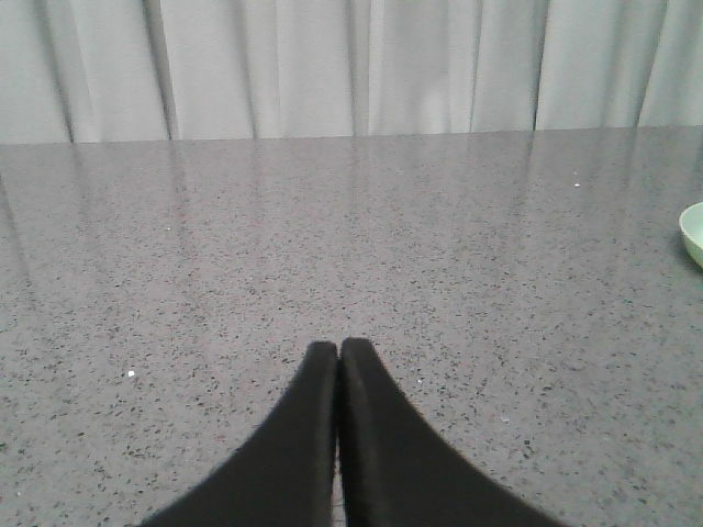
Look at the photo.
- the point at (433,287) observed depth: 36 cm.
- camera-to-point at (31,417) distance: 26 cm.
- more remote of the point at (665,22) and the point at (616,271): The point at (665,22).
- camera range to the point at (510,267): 39 cm.
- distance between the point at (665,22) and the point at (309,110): 47 cm.
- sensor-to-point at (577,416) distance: 25 cm.
